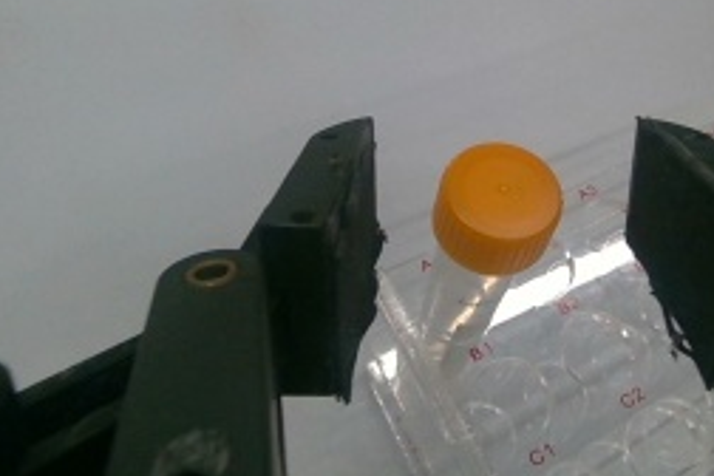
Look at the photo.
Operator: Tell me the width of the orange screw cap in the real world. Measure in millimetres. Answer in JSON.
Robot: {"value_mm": 21}
